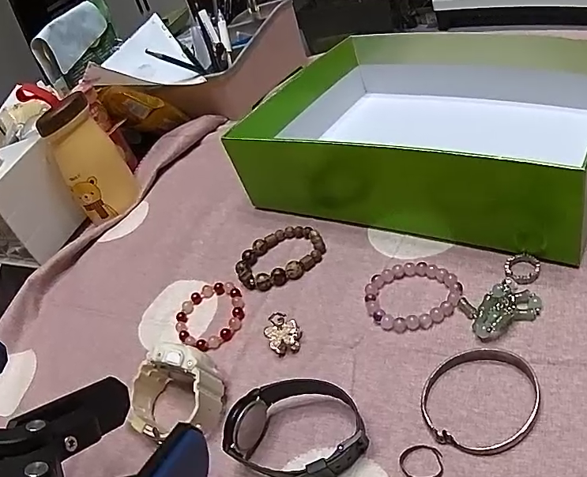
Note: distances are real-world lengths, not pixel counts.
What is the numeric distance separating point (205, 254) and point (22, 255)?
0.987 ft

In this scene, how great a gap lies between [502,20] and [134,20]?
2.23 metres

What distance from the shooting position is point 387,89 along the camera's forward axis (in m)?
0.50

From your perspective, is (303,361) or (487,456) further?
(303,361)

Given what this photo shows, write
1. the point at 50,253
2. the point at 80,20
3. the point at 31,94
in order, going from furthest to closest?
the point at 80,20 > the point at 50,253 > the point at 31,94

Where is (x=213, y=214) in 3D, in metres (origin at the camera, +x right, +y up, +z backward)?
(-0.074, 0.023, -0.445)

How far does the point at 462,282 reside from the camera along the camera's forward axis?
0.28m

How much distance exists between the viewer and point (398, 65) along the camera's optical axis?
47.0 centimetres

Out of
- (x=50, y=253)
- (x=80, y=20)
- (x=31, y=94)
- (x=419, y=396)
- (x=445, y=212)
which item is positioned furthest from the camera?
(x=80, y=20)

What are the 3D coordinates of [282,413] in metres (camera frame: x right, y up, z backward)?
(-0.009, -0.097, -0.262)

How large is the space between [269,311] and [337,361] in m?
0.07

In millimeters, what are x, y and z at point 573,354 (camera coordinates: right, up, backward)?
(145, -60, -219)

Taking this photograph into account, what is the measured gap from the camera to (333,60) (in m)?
0.47

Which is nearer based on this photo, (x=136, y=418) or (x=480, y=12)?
(x=136, y=418)

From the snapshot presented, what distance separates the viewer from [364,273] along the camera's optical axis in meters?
0.32

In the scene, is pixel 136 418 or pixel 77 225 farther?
pixel 77 225

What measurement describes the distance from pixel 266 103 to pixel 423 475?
0.32 metres

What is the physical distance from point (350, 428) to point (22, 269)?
19.16 inches

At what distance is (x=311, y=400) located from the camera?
0.26 meters

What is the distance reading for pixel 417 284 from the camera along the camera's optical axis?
0.978 ft

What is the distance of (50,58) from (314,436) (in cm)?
64.4

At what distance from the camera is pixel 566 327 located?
0.764 ft

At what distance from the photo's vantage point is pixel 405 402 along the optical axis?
24.0 cm
